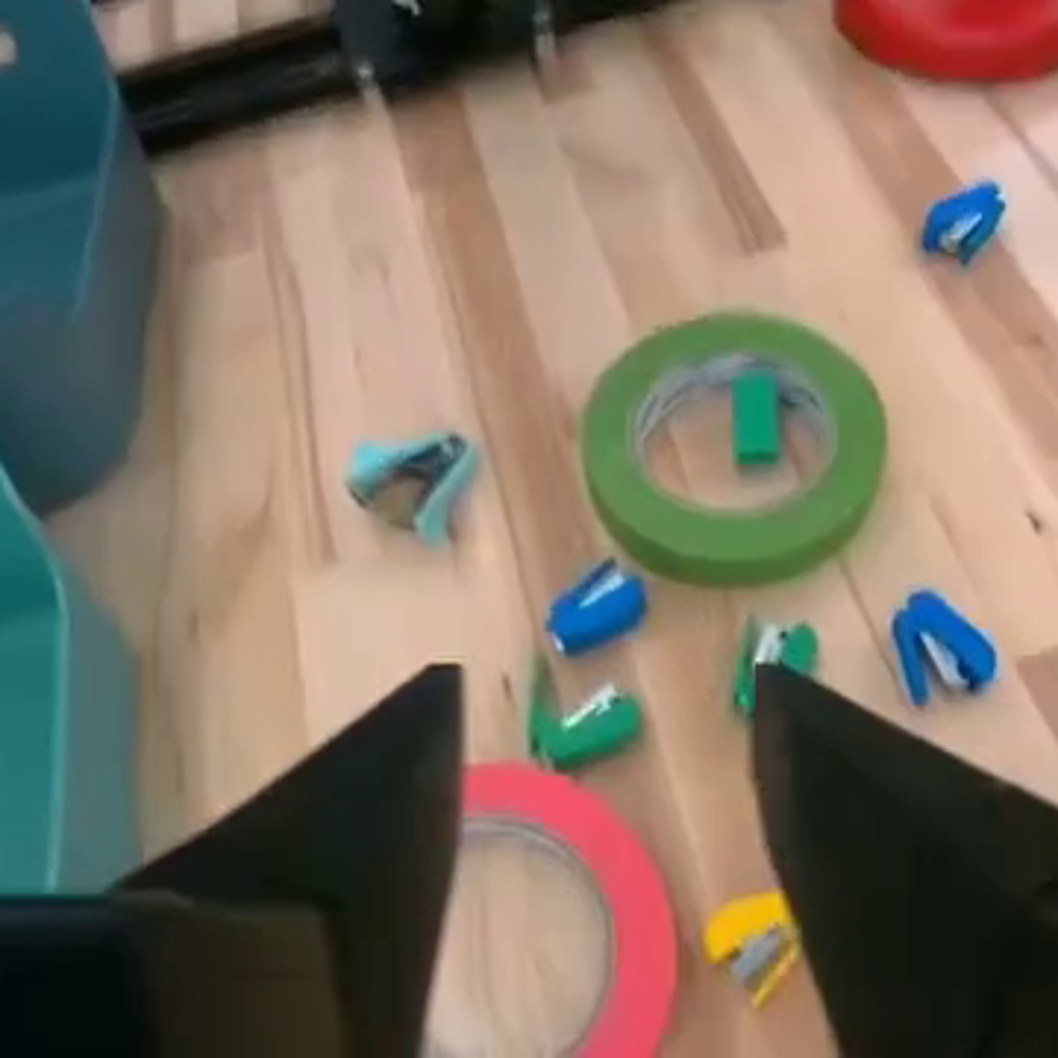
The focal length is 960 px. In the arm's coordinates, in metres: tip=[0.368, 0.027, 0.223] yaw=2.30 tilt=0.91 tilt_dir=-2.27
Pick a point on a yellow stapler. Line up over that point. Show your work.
Yellow stapler: at (750, 927)
Going straight down, the gripper lands at: (701, 973)
Gap right in the picture ≈ 0.017 m
Gap up in the picture ≈ 0.012 m
Picture right, in the arm's axes = (cos(yaw), sin(yaw)) = (cos(2.30), sin(2.30)) = (-0.666, 0.746)
Picture up, in the arm's axes = (-sin(yaw), cos(yaw)) = (-0.746, -0.666)
Move = gap right * picture right + gap up * picture up = 0.017 * (-0.666, 0.746) + 0.012 * (-0.746, -0.666) = (-0.020, 0.005) m
Goal = tip + move = (0.368, 0.027) + (-0.020, 0.005) = (0.348, 0.032) m
Length of the move = sqrt((-0.020)^2 + 0.005^2) = 0.021 m
Lined up before the move (within 0.02 m)? 0.021 >= 0.02, so no
